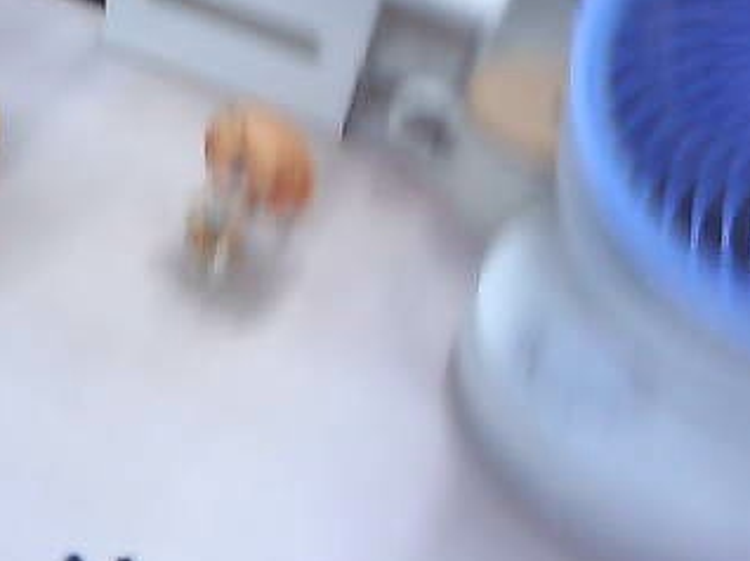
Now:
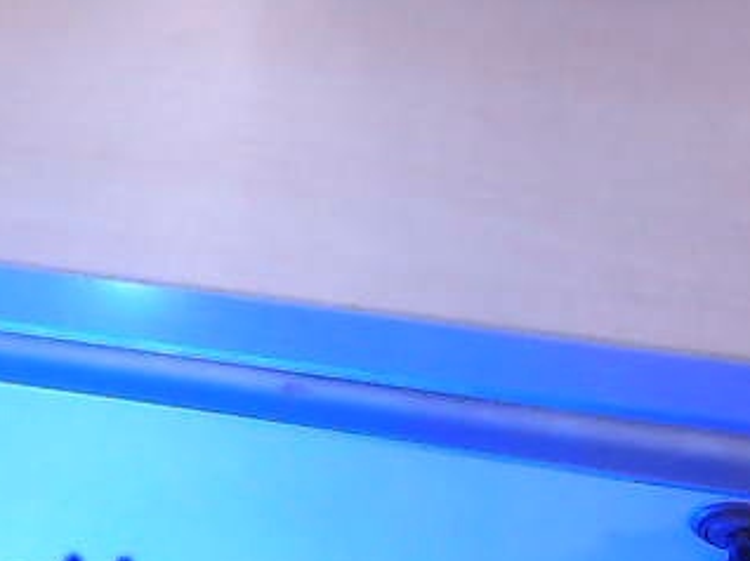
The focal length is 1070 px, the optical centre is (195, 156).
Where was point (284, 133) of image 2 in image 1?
out of view
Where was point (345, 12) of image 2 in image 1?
out of view
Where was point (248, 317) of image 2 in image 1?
out of view
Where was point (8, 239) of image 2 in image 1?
out of view
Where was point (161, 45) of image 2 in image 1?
out of view
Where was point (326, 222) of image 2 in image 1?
out of view
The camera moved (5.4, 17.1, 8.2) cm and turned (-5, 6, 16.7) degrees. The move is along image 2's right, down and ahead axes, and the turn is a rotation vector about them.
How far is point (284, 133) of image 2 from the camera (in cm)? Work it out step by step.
Same point in image 1: out of view, so can't triangulate
Depth by eye ≈ 32.2 cm
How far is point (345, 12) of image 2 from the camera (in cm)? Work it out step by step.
Same point in image 1: out of view, so can't triangulate
Depth by eye ≈ 36.7 cm
